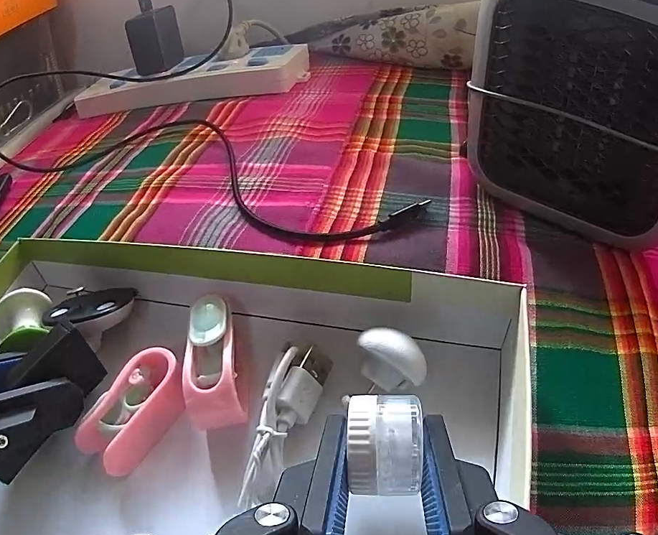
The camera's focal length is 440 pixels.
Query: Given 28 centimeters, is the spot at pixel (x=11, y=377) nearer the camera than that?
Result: Yes.
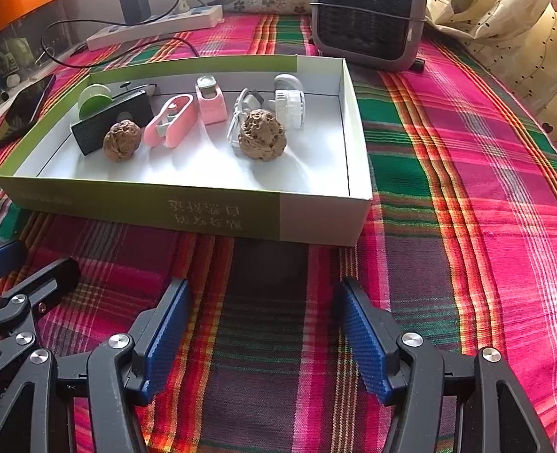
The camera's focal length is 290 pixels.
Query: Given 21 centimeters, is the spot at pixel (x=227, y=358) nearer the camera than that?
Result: Yes.
